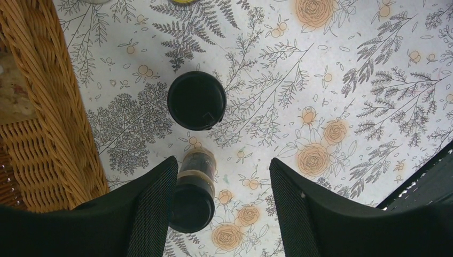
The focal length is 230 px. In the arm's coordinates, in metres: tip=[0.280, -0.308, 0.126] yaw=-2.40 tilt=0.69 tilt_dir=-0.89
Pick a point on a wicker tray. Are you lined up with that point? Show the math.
Wicker tray: at (49, 147)
Where the gripper would land, going straight down: (220, 128)
Gap right in the image ≈ -0.154 m
Gap up in the image ≈ -0.007 m
Image right, in the arm's axes = (cos(yaw), sin(yaw)) = (cos(-2.40), sin(-2.40)) = (-0.737, -0.675)
Image up, in the arm's axes = (-sin(yaw), cos(yaw)) = (0.675, -0.737)
Move = gap right * image right + gap up * image up = -0.154 * (-0.737, -0.675) + (-0.007) * (0.675, -0.737) = (0.109, 0.109) m
New position = tip + move = (0.280, -0.308) + (0.109, 0.109) = (0.389, -0.199) m
Length of the move = sqrt(0.109^2 + 0.109^2) = 0.154 m
Lined up (within 0.02 m)? 0.154 >= 0.02, so no
